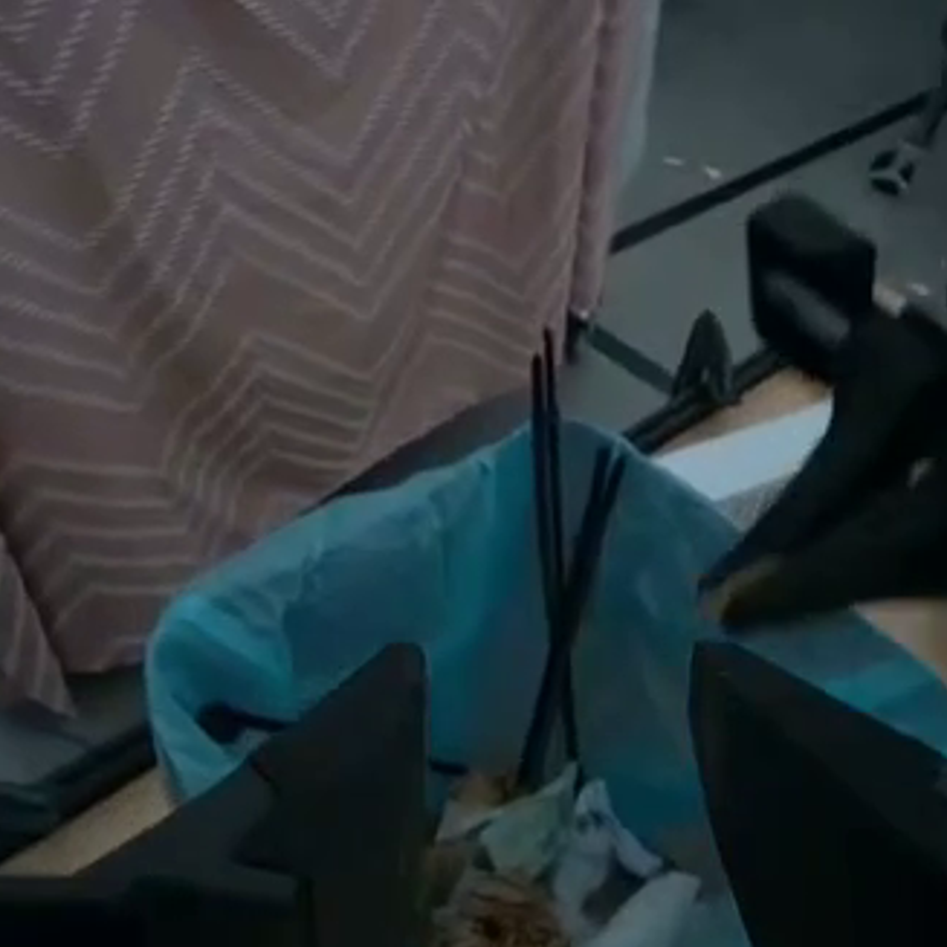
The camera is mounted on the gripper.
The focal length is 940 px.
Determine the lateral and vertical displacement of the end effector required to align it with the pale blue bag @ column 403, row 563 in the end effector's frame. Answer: Go 3.9 cm to the left and 6.9 cm down.
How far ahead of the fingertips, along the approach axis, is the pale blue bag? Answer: Roughly 20.6 cm.
